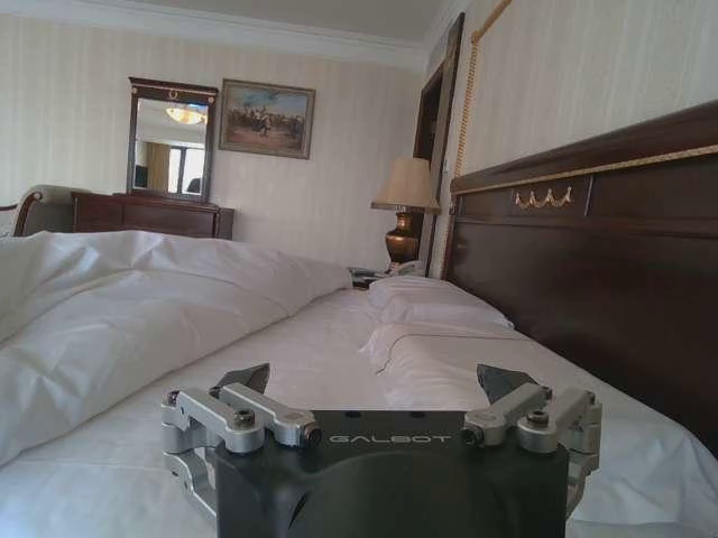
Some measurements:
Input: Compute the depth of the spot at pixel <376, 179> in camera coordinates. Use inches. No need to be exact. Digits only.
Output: 156
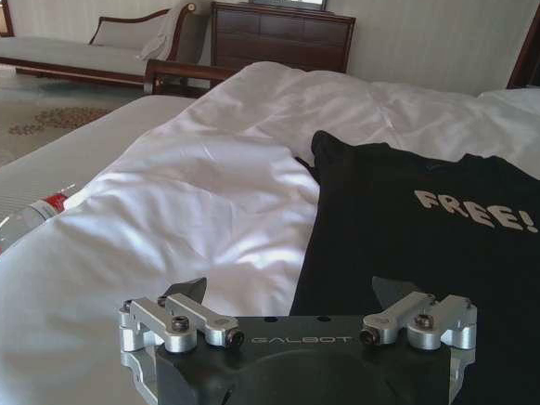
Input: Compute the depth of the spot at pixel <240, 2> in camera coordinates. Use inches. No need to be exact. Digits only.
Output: 128
